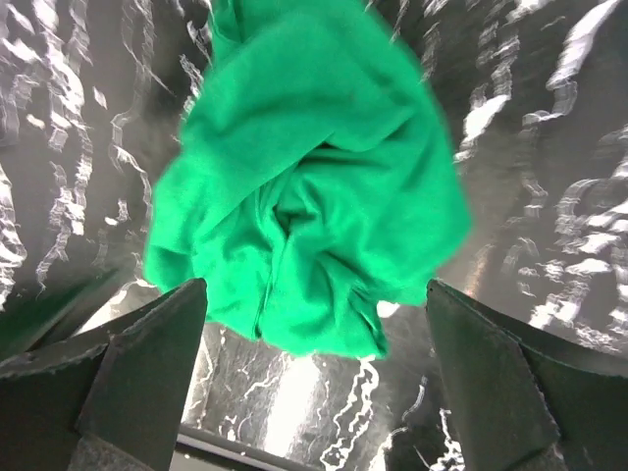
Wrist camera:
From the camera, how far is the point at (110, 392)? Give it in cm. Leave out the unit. 8.1
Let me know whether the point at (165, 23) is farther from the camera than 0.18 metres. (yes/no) yes
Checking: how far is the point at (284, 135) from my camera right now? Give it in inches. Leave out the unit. 8.5
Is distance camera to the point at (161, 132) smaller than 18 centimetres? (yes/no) no
